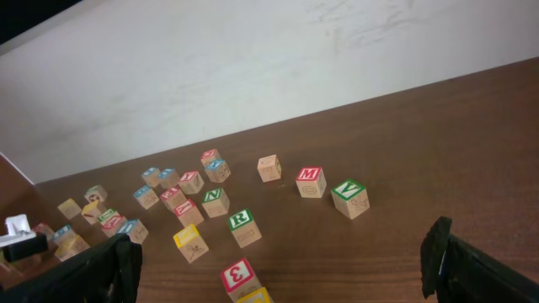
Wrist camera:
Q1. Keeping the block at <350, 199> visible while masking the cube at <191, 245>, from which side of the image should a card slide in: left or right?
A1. left

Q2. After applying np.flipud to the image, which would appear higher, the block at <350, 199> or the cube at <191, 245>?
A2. the cube

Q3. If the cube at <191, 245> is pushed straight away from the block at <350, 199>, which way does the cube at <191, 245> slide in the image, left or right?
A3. left

